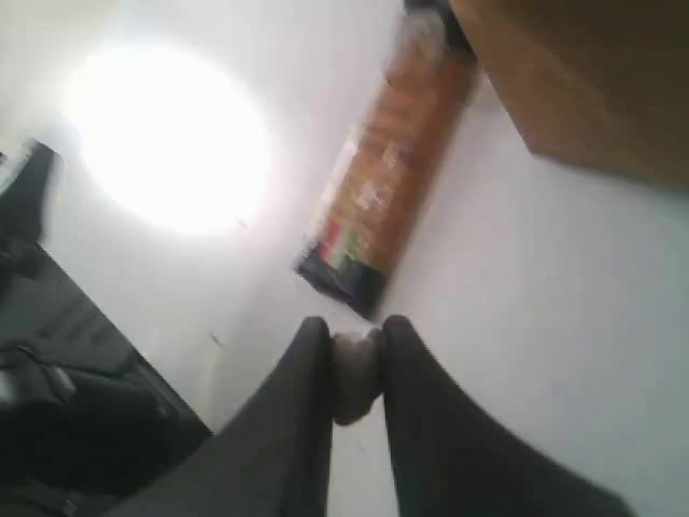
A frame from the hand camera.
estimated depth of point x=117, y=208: 30 in.
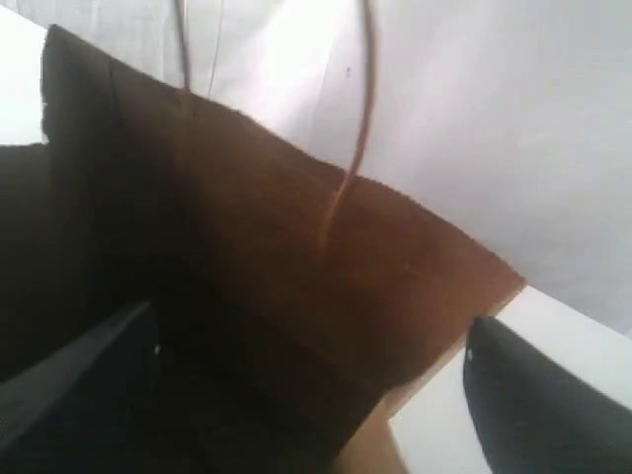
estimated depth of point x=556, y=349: 19 in.
